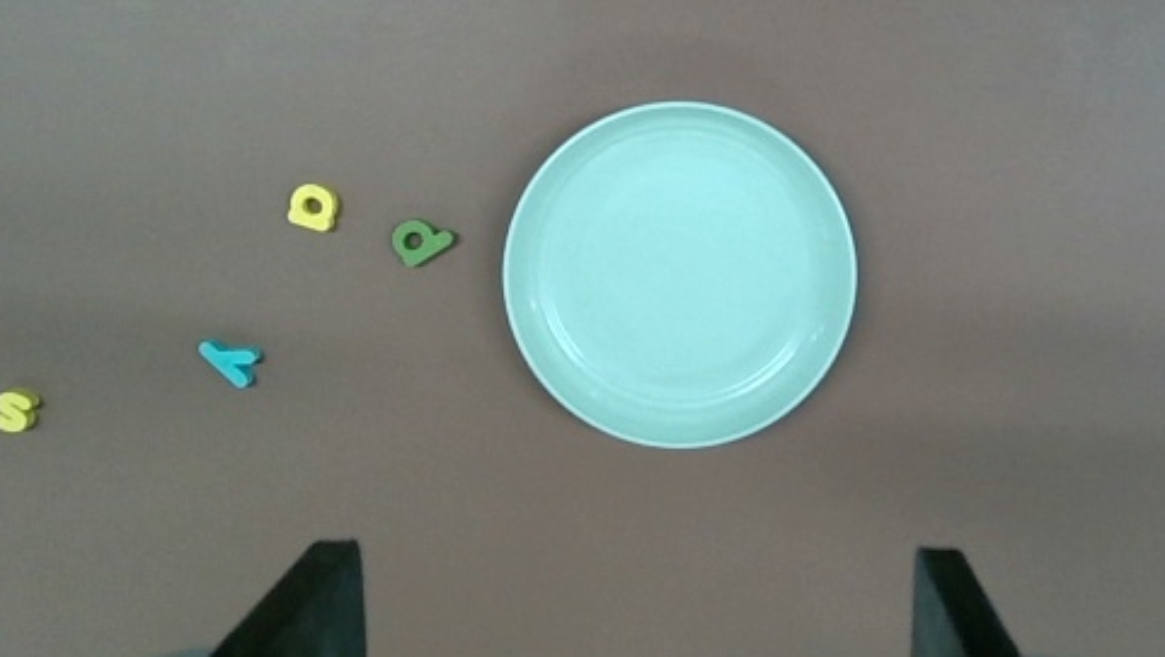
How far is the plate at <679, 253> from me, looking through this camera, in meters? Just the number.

0.550

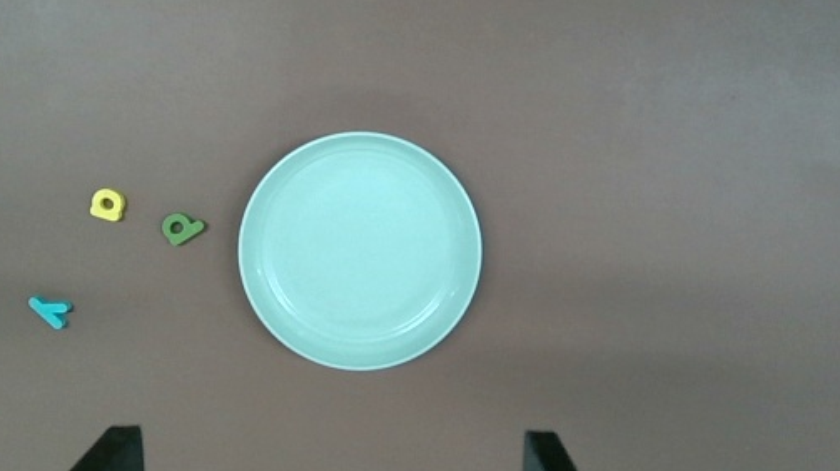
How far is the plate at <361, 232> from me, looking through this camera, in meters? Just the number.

0.550

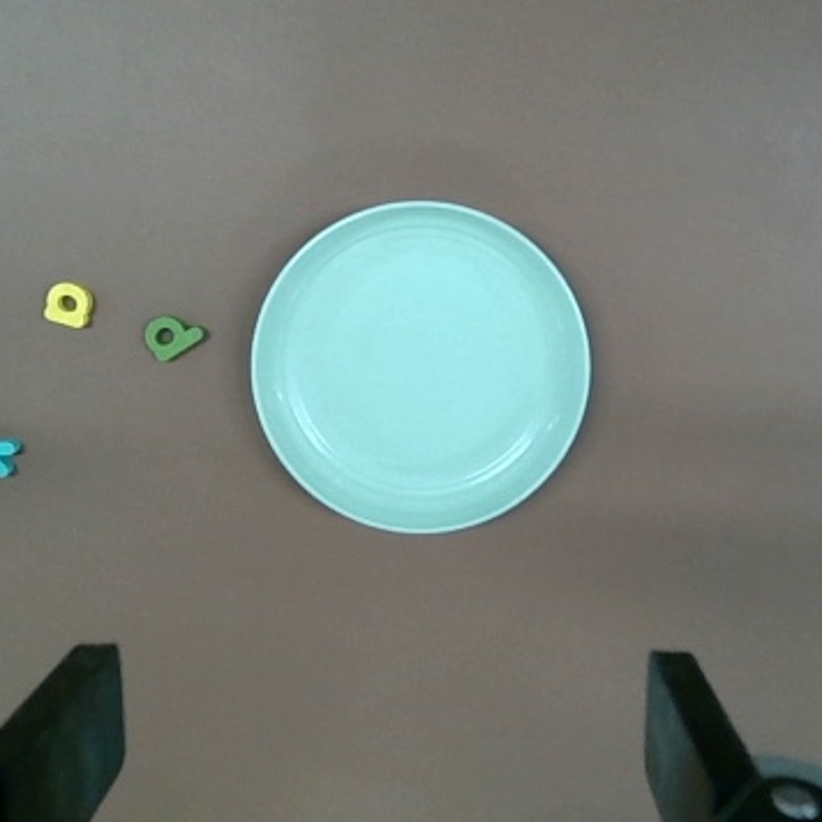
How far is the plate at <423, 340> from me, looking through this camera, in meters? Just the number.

0.545

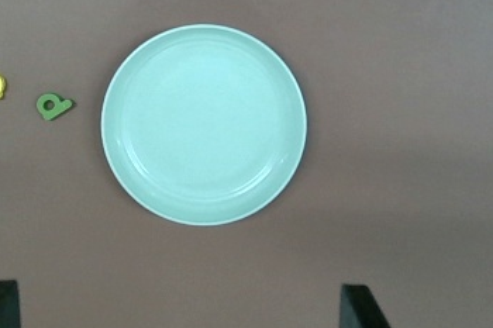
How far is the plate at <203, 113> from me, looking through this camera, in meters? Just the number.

0.550

